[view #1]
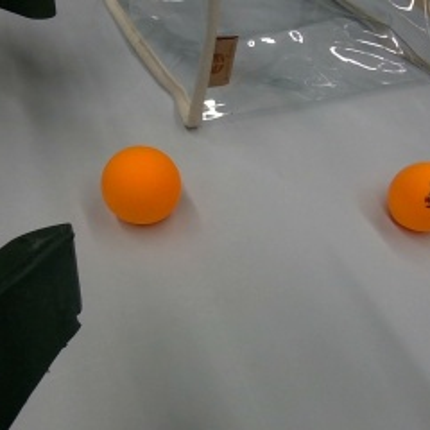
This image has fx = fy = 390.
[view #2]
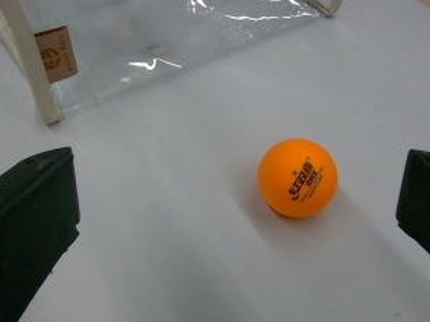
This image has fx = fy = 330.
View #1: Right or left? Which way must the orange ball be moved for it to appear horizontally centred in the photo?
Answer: right
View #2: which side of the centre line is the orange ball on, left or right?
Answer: right
